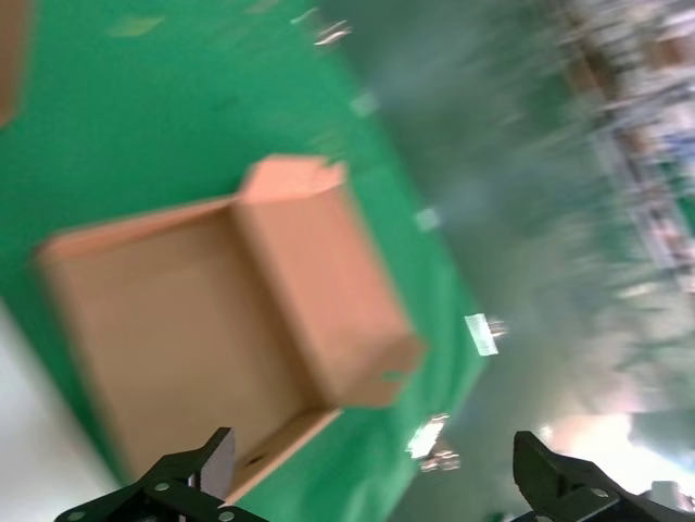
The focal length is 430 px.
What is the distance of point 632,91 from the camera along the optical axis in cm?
458.3

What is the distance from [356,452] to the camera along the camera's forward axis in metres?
0.488

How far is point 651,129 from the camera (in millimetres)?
4713

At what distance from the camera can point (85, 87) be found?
410mm

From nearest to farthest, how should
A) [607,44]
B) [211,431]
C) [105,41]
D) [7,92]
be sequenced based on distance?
[7,92]
[211,431]
[105,41]
[607,44]

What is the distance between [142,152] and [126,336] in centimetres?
18.9

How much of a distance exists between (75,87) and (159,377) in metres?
0.287

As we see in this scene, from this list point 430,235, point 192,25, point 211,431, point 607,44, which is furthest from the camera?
point 607,44

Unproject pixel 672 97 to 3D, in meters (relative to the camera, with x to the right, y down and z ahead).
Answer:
(3.466, -1.785, 4.515)

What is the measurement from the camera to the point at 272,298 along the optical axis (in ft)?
1.566

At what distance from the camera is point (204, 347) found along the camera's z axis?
1.326 feet

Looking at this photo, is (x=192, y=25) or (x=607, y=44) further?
(x=607, y=44)

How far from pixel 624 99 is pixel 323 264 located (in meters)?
5.419

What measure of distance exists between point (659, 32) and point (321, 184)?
536.0 centimetres

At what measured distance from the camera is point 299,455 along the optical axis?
43.7 cm

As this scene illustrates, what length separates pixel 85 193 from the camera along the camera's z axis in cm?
37.8

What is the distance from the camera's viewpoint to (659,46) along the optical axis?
14.065ft

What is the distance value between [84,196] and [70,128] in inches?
2.66

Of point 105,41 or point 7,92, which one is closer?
point 7,92

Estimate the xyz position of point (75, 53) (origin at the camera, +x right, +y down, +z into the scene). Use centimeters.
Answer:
(-27.0, -20.7, 41.4)

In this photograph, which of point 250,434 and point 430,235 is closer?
point 250,434

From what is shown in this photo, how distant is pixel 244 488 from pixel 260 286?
0.202m

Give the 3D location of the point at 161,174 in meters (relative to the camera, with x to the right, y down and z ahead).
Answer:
(-0.194, -0.092, 0.435)
